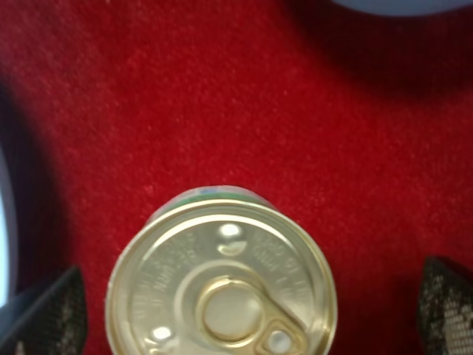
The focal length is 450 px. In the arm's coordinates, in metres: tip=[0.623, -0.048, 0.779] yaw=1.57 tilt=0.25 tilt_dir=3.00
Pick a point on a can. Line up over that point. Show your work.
Can: pixel (220, 276)
Going straight down, the gripper lands at: (243, 277)
Gap right in the image: about -0.007 m
Gap up in the image: about 0.000 m
Image right, in the arm's axes = (cos(yaw), sin(yaw)) = (cos(1.57), sin(1.57)) = (0.001, 1.000)
Image up, in the arm's axes = (-sin(yaw), cos(yaw)) = (-1.000, 0.001)
Move = gap right * image right + gap up * image up = -0.007 * (0.001, 1.000) + 0.000 * (-1.000, 0.001) = (0.000, -0.007) m
Target = tip + move = (0.623, -0.048) + (0.000, -0.007) = (0.623, -0.055) m
Distance to move = sqrt(0.000^2 + (-0.007)^2) = 0.007 m
Lined up before moving (within 0.02 m)? 0.007 < 0.02, so yes
